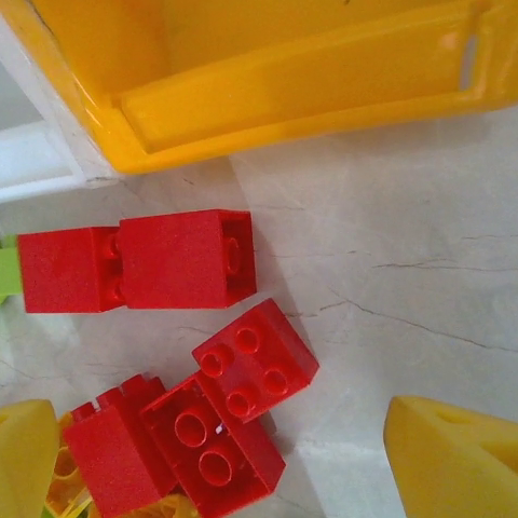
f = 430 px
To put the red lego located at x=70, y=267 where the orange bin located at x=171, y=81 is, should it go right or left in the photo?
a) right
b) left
a
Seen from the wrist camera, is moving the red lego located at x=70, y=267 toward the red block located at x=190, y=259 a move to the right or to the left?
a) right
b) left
a
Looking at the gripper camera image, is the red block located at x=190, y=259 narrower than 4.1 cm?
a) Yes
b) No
a
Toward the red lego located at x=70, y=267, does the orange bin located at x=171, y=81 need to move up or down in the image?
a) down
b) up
a
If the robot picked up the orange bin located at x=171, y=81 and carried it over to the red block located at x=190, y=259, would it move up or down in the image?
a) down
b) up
a
